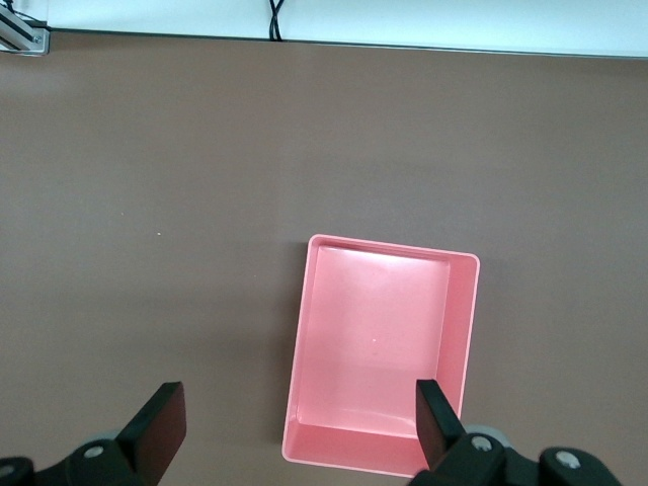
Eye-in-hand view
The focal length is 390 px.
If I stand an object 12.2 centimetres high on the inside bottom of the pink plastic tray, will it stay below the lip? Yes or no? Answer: No
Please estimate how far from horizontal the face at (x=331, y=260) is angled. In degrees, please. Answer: 0 degrees
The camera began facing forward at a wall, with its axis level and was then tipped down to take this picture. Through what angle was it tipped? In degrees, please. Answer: 88 degrees
